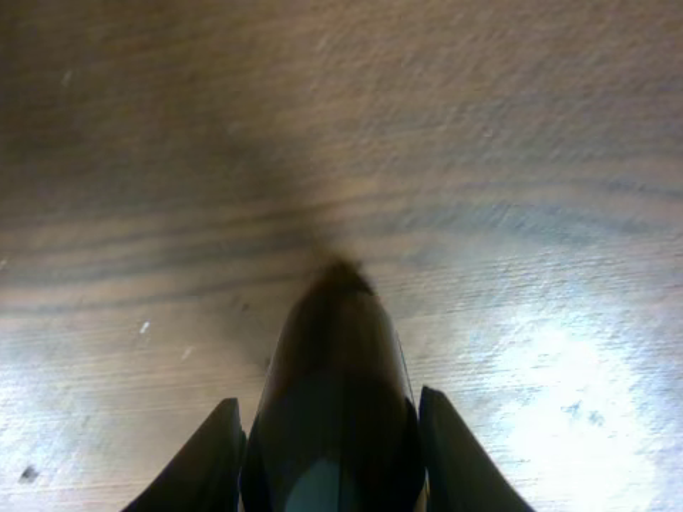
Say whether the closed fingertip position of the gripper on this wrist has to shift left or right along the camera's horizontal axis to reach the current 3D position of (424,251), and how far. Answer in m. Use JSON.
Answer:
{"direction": "right", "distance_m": 0.031}

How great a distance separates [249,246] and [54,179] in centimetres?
5.9

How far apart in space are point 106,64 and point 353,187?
7.4 cm

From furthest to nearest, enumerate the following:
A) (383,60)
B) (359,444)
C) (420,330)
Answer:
(420,330)
(383,60)
(359,444)

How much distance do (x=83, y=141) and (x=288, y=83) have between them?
0.06 m

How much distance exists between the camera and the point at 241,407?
15.0cm

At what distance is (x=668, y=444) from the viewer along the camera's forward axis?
0.502 feet

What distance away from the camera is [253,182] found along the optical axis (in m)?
0.13

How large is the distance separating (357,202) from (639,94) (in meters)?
0.07

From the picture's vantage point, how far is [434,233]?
0.432 ft

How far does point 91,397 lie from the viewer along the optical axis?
5.85 inches

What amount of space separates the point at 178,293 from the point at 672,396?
0.15 meters

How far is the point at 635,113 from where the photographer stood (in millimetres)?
122

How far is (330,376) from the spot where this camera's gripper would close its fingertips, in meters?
0.01

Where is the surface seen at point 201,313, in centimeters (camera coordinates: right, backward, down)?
(-4.3, -13.9, 1.8)

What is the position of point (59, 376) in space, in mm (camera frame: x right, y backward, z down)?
(-94, -146, 40)

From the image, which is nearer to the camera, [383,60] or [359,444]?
[359,444]

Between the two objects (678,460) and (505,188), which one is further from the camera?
(678,460)

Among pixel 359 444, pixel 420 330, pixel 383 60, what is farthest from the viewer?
pixel 420 330

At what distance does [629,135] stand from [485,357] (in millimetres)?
72

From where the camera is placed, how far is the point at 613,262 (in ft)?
0.44

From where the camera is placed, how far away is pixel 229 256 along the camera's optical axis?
5.25 inches

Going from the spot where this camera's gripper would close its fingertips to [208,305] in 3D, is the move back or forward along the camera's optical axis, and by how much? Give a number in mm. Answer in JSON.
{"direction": "forward", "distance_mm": 43}

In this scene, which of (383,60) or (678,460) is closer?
(383,60)

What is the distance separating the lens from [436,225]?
0.13 meters

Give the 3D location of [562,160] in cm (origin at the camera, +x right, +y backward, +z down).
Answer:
(5.8, -12.6, -2.5)

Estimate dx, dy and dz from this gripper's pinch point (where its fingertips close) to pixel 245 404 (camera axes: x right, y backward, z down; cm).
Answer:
(-2.4, -5.5, 1.4)
